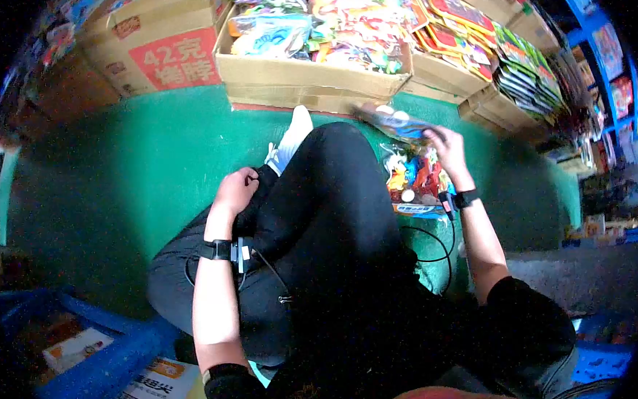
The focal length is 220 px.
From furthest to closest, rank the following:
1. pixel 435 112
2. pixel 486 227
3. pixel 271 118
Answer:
1. pixel 435 112
2. pixel 271 118
3. pixel 486 227

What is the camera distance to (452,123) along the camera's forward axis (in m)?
0.813

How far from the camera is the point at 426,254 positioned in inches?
25.66

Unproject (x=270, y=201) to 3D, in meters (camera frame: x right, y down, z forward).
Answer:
(-0.114, 0.004, 0.514)

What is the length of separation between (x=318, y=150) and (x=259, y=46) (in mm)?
323

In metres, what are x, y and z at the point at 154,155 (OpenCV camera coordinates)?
(-0.520, -0.146, 0.554)

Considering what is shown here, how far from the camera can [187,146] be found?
0.586 m

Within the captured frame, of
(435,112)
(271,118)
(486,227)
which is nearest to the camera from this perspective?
(486,227)

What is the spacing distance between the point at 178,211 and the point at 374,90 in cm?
64.5

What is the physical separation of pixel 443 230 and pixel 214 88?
95.2 centimetres

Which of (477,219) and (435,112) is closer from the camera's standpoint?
(477,219)

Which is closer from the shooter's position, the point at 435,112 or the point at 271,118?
the point at 271,118

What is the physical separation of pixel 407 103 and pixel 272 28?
561 millimetres

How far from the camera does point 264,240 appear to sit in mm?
480

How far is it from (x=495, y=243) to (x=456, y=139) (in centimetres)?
24.4

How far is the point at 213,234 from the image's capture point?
1.181 feet

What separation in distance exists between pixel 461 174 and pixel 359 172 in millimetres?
231

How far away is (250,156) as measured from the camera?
637 mm

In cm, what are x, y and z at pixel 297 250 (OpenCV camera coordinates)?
(-4.6, 10.6, 45.7)

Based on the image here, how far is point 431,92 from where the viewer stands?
2.417 ft

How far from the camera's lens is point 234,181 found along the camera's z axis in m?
0.423

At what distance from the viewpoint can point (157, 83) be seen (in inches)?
21.24
